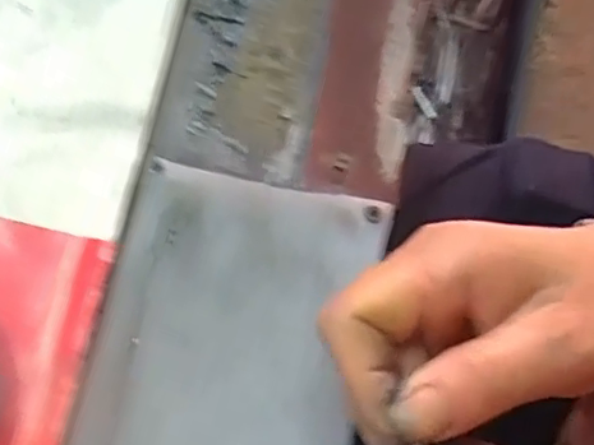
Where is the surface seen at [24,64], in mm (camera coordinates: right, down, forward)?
(-106, -62, 285)

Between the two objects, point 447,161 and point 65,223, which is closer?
point 65,223

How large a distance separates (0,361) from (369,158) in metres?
0.16

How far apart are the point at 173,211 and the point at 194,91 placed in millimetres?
54

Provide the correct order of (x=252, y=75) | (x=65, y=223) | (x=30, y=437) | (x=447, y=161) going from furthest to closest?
1. (x=447, y=161)
2. (x=252, y=75)
3. (x=65, y=223)
4. (x=30, y=437)

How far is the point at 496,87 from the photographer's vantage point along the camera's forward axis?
1.11 meters

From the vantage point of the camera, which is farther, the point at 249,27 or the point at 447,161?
the point at 447,161

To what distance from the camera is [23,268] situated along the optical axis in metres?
0.26

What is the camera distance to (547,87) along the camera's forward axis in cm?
115.0

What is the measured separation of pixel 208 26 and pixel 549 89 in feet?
3.10

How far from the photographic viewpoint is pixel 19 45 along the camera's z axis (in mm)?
287

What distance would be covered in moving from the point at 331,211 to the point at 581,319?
0.10 meters

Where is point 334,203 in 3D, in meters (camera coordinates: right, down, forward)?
(0.013, -0.007, 0.287)

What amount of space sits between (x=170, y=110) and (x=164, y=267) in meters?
0.07

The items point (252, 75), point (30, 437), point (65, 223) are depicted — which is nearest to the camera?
point (30, 437)

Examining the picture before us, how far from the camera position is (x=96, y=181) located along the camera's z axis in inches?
10.85

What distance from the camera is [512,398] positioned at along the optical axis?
21.8 centimetres

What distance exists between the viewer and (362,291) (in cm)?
22.3

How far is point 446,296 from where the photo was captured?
0.737 feet

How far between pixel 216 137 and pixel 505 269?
0.12 metres

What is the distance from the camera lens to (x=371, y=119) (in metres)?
0.30

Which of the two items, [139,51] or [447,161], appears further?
[447,161]

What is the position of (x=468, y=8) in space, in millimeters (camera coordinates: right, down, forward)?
(246, -313, 1135)
